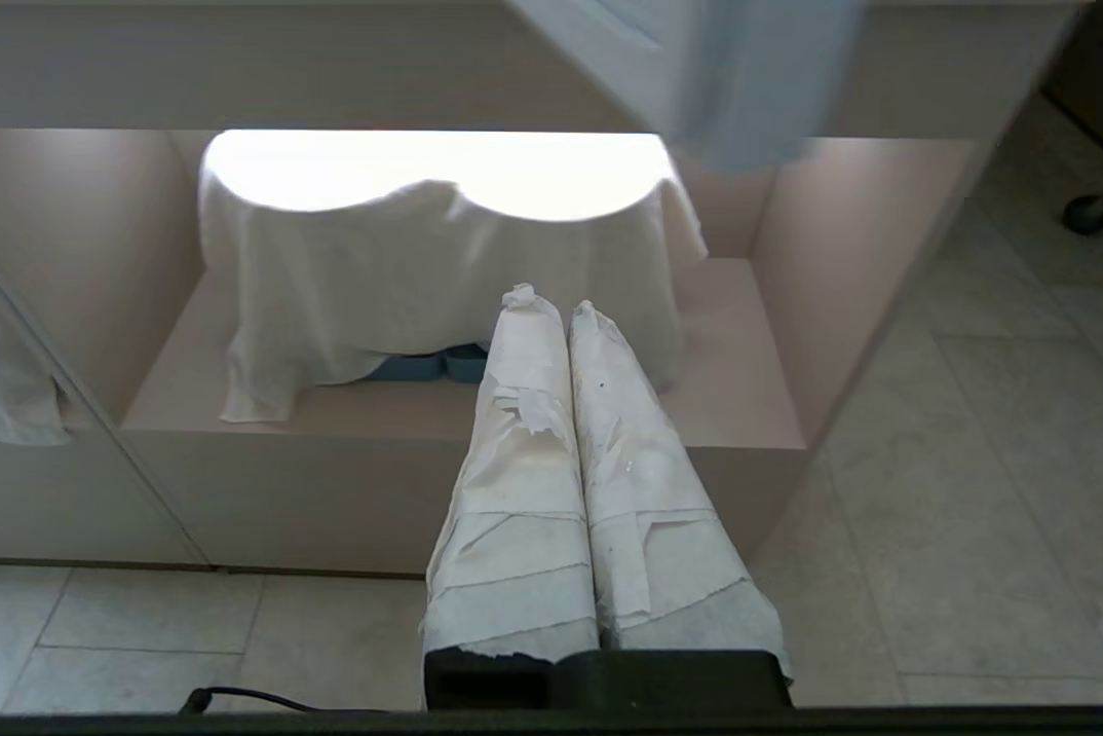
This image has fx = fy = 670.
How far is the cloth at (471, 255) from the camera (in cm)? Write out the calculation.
True size ~ 52.1 cm
Endpoints: (232, 277), (698, 236)
Apparent size = sqrt((698 - 232)**2 + (277 - 236)**2) = 468 px
Distance = focal length * true size / apparent size = 670 * 52.1 / 468 = 74.6 cm
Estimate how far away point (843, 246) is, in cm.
67.7
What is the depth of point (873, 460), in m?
1.229
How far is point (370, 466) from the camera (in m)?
0.835
